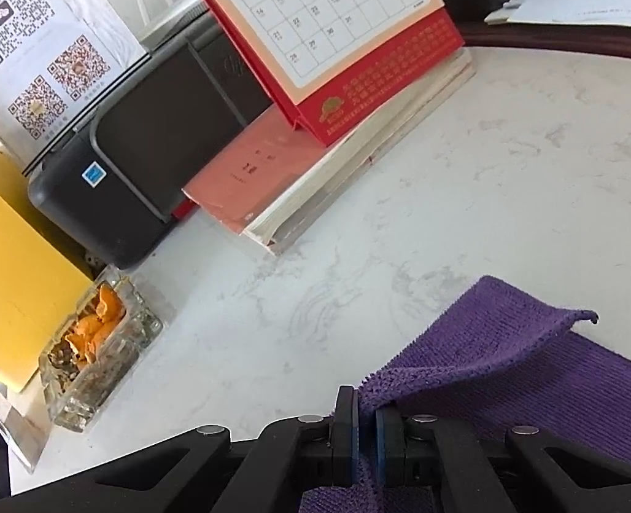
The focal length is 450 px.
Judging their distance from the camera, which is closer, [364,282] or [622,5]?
[364,282]

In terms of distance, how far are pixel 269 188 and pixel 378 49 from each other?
0.15m

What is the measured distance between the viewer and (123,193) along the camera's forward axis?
0.45m

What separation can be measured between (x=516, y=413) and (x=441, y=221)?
0.484 feet

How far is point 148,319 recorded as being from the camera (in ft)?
1.22

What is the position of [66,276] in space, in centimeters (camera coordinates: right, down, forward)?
(-30.0, 1.9, 49.2)

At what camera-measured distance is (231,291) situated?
362mm

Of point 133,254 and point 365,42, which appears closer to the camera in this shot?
point 365,42

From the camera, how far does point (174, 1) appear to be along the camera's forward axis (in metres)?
0.60

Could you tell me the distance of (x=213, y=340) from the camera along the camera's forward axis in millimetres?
334

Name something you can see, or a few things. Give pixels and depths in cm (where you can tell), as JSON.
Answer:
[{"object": "black printer", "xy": [152, 133], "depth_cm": 44.4}, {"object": "red desk calendar", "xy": [330, 11], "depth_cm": 32.9}, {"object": "glass ashtray", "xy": [100, 346]}]

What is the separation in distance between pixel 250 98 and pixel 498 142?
28.9 cm

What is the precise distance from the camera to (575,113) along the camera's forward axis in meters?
0.29

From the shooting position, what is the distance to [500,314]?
0.19m

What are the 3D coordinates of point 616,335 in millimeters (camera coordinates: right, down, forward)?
(138, 34, 176)

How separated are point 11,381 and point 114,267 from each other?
0.778 feet

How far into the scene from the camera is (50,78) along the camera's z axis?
457mm

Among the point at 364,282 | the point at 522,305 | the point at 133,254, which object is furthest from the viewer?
the point at 133,254
